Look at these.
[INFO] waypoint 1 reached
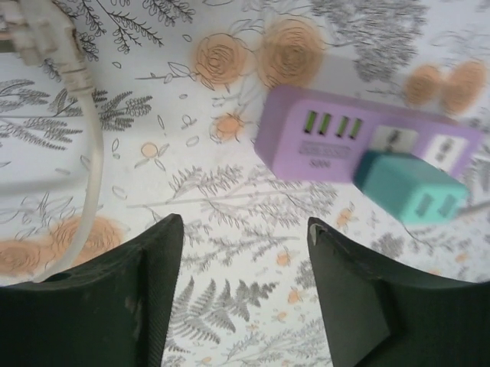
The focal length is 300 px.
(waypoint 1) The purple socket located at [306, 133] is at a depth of 6.6 in.
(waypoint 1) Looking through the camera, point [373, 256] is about 3.6 in away.
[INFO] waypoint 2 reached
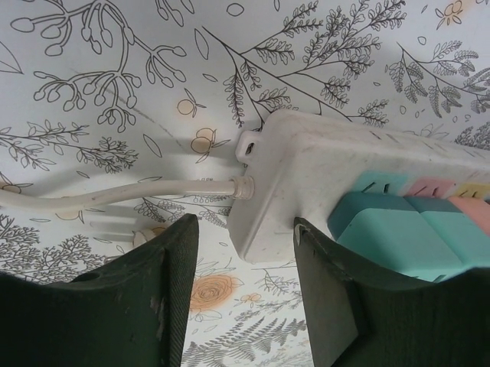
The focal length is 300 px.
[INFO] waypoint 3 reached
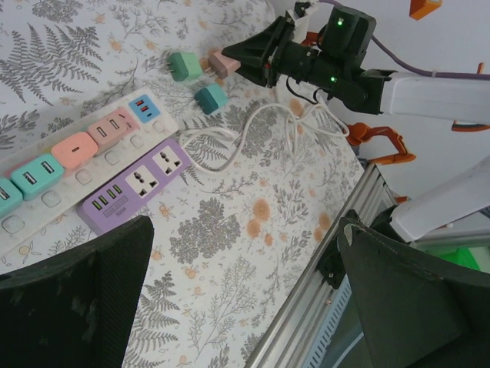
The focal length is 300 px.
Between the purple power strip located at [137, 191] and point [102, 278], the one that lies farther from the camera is the purple power strip located at [137, 191].
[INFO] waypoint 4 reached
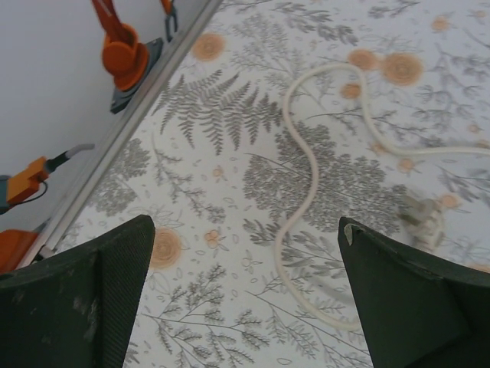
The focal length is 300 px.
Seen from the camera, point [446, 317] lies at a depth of 2.6 in.
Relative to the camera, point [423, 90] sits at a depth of 11.8 in.
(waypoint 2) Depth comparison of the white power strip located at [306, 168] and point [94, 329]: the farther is the white power strip located at [306, 168].
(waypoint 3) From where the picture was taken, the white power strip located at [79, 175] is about 13.5 in away.
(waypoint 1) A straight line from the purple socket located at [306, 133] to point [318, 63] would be 1.9 in long.
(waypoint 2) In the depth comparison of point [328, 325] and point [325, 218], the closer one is point [328, 325].
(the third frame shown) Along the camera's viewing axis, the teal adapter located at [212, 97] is 19.9 in out.
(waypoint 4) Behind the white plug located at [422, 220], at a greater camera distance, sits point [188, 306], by 1.6 in.
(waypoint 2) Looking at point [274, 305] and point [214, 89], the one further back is point [274, 305].
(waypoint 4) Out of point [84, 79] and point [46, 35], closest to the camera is point [46, 35].
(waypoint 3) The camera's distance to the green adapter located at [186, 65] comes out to 19.2 in.
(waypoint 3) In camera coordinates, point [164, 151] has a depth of 16.6 in.
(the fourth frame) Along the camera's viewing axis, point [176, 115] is 13.4 in out.
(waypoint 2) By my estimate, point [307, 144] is 4.7 in from the camera.
